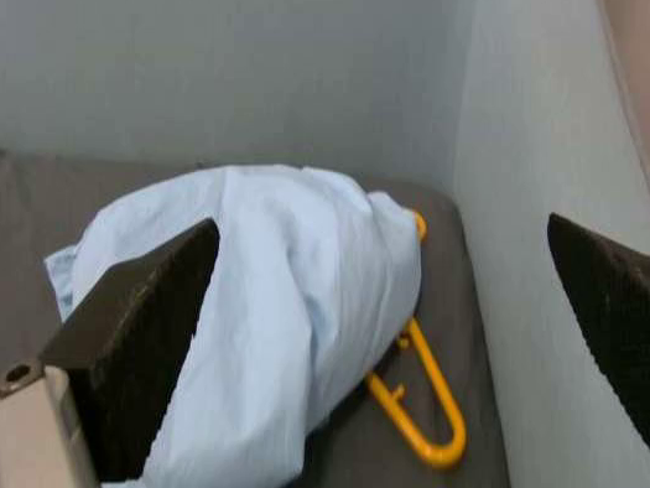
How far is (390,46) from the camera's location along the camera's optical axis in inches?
23.98

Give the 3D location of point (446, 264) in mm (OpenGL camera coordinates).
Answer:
(163, -20, -530)

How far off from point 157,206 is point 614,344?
1.394 ft

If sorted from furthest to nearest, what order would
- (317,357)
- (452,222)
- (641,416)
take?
(452,222)
(317,357)
(641,416)

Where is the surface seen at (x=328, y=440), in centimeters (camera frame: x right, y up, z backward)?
(0.4, -13.7, -37.9)

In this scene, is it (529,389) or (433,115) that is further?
(433,115)

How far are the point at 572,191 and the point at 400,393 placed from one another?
0.679 ft

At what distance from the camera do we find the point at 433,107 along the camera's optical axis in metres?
0.63

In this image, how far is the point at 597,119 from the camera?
33.3 cm

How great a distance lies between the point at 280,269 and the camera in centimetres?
36.4

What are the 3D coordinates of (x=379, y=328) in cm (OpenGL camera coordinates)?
(5.3, -6.1, -38.6)

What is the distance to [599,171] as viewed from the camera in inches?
12.31

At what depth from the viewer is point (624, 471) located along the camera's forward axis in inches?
8.98

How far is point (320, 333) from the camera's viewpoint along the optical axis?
0.34 metres

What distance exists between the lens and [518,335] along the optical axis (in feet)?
1.21

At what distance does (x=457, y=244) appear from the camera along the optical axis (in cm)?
55.6

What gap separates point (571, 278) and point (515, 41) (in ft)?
1.27

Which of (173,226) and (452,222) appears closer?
(173,226)

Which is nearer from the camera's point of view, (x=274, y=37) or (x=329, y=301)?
(x=329, y=301)

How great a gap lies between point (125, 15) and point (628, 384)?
751 mm

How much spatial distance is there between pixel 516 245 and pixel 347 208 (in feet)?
0.56

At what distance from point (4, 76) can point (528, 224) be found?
0.87 metres

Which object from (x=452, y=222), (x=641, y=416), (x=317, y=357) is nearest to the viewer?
(x=641, y=416)
